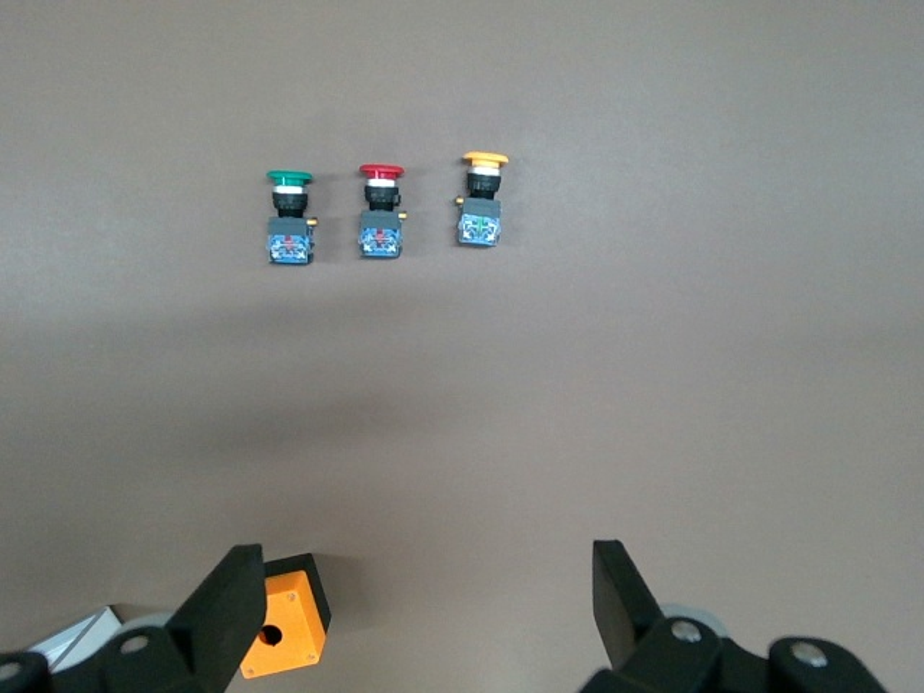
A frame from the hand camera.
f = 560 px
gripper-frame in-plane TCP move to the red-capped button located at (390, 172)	left 4.9 cm, up 17.1 cm
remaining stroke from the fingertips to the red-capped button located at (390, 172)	32.5 cm
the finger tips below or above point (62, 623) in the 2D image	above
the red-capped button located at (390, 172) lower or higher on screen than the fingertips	higher
